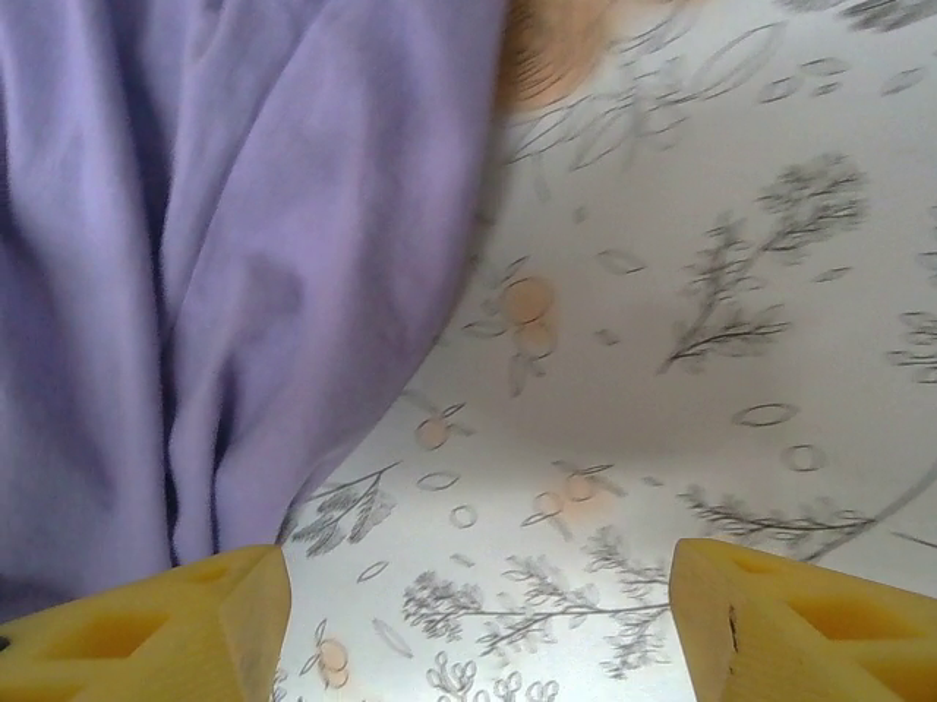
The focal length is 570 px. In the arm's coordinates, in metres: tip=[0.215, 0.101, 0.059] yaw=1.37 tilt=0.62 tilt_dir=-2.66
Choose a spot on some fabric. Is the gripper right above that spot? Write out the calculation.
Fabric: pixel (242, 176)
Where the gripper would land: (559, 503)
Offset right in the image ≈ -0.079 m
Offset up in the image ≈ 0.085 m
Image right, in the arm's axes = (cos(yaw), sin(yaw)) = (cos(1.37), sin(1.37)) = (0.199, 0.980)
Image up, in the arm's axes = (-sin(yaw), cos(yaw)) = (-0.980, 0.199)
Move = offset right × image right + offset up × image up = -0.079 × (0.199, 0.980) + 0.085 × (-0.980, 0.199) = (-0.099, -0.061) m
Goal = tip + move = (0.215, 0.101) + (-0.099, -0.061) = (0.116, 0.040) m
Distance to move = √((-0.099)² + (-0.061)²) = 0.116 m
Lined up (within 0.02 m)? 0.116 ≥ 0.02, so no
